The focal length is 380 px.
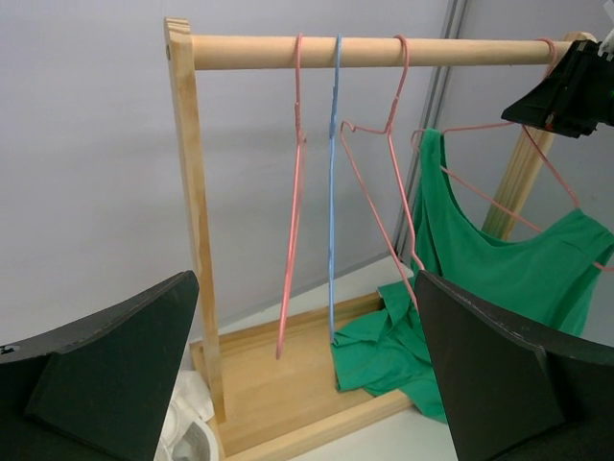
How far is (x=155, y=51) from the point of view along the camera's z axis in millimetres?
491

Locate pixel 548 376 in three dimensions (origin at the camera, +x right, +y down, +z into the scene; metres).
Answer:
(0.044, 0.025, 0.068)

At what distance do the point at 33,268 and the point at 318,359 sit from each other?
498 millimetres

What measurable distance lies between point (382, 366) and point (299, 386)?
0.524 feet

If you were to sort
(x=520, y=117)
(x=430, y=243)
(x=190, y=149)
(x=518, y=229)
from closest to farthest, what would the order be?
1. (x=190, y=149)
2. (x=520, y=117)
3. (x=430, y=243)
4. (x=518, y=229)

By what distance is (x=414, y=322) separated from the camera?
792mm

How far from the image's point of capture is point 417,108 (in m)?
0.845

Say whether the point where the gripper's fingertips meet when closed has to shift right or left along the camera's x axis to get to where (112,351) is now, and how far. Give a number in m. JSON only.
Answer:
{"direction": "left", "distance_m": 0.045}

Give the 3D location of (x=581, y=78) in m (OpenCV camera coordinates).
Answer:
(0.304, -0.176, 0.415)

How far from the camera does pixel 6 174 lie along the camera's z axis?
46.3 centimetres

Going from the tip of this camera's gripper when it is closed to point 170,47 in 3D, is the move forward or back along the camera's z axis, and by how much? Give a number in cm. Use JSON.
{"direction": "forward", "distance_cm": 14.2}

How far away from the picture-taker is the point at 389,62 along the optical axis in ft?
1.261

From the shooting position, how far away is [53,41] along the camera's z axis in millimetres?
425

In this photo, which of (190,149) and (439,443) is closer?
(190,149)

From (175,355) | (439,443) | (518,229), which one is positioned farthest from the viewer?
(518,229)

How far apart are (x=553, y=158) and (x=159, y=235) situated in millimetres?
715

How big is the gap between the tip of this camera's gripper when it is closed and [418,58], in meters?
0.340

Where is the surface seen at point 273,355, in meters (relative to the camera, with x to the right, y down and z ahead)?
(-0.069, 0.231, 0.730)

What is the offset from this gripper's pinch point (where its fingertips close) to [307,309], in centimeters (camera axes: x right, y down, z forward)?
(-0.3, 14.9, 70.6)

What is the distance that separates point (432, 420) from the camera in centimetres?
64.4

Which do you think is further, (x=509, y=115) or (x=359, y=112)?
(x=359, y=112)

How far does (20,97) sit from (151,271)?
1.058 ft

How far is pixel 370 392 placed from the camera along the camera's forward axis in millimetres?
678

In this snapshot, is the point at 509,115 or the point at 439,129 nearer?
the point at 509,115

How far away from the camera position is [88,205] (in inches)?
21.34

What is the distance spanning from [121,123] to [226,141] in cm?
16.3

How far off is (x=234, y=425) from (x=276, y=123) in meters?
0.513
